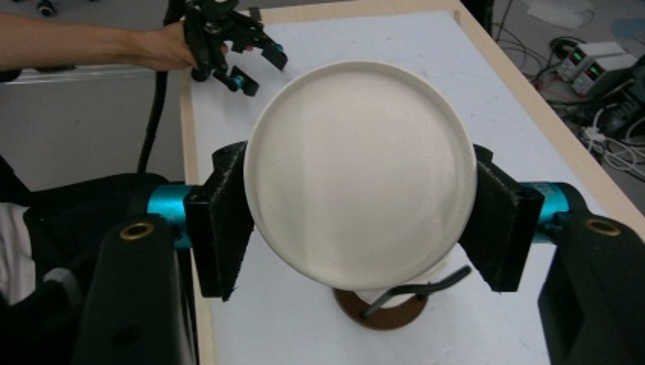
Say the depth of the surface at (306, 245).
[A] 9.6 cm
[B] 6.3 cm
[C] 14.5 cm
A
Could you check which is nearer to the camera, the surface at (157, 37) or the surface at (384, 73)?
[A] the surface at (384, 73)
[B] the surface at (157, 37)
A
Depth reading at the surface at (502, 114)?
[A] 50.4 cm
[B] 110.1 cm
A
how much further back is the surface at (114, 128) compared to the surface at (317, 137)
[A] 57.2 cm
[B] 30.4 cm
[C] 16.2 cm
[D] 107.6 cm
D
